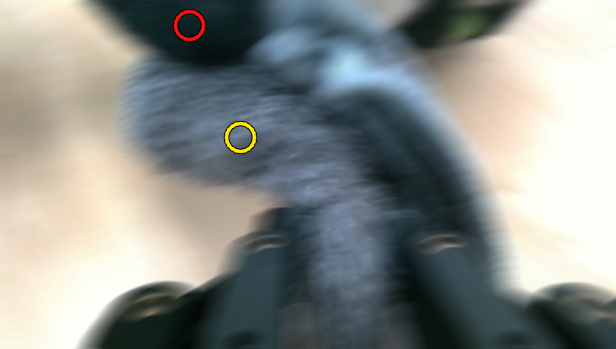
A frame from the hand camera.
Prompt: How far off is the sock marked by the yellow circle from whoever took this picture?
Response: 3.4 inches

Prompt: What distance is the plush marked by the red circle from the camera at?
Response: 3.7 inches

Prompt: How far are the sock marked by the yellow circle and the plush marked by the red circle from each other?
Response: 1.6 inches

